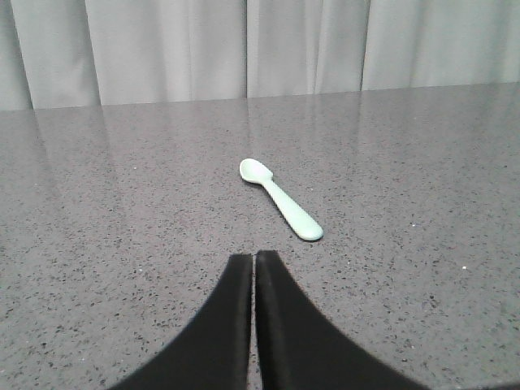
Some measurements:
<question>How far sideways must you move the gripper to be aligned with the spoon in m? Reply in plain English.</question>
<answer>It comes to 0.010 metres right.</answer>
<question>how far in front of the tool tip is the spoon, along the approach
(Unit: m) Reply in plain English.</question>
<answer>Approximately 0.297 metres.</answer>
